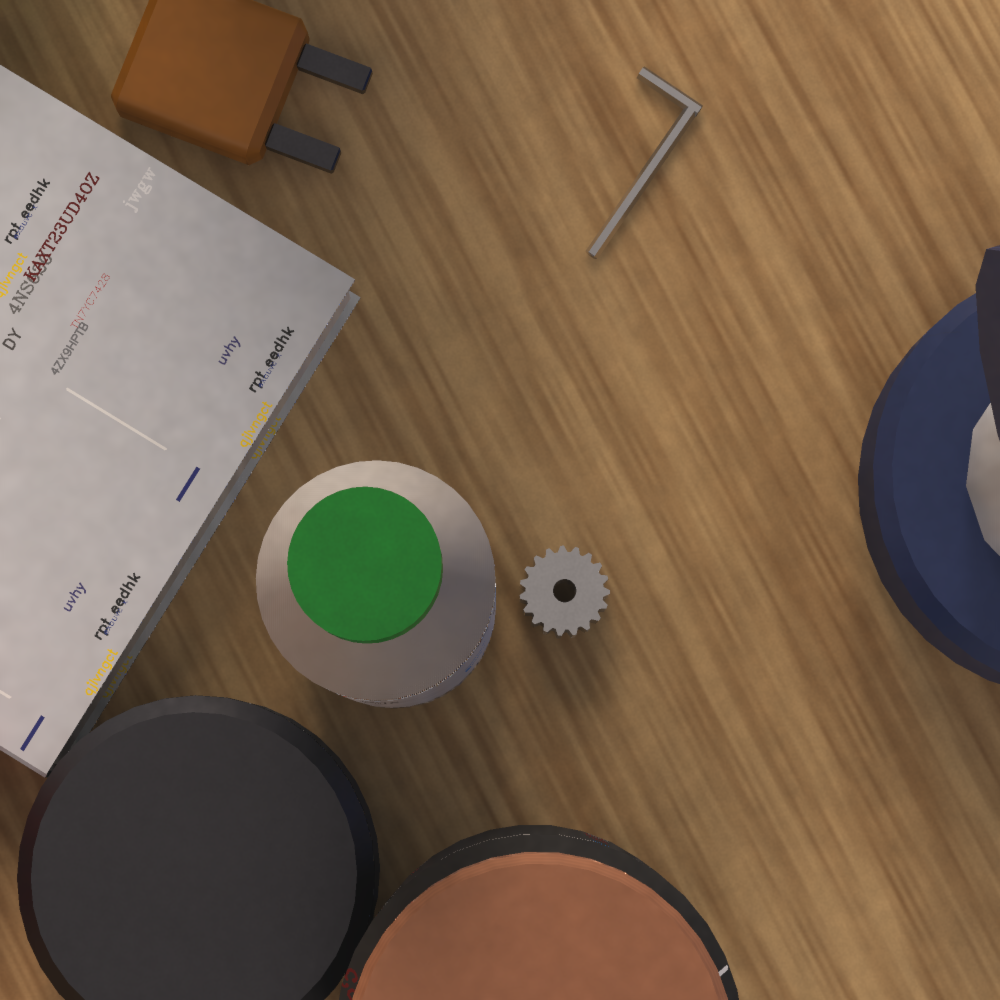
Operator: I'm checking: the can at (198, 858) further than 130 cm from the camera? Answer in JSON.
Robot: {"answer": false}
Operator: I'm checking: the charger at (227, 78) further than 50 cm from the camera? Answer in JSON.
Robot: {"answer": true}
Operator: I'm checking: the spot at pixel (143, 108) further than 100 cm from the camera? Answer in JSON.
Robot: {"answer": false}
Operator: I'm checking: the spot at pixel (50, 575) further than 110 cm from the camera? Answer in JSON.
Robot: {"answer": false}
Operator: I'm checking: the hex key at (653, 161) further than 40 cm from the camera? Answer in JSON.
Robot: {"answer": true}
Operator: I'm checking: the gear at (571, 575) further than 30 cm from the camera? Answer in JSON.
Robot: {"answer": true}
